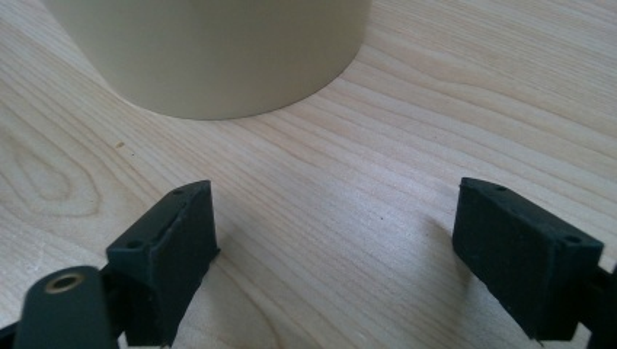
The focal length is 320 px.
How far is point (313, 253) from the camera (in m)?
0.101
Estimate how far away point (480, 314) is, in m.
0.092
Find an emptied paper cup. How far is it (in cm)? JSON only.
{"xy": [208, 60], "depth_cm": 10.1}
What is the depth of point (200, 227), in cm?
7.8
